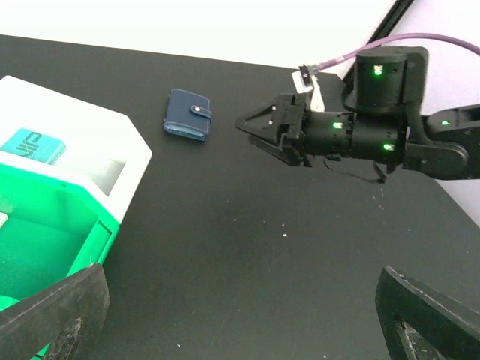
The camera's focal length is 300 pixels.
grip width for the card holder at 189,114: 7.6 cm.
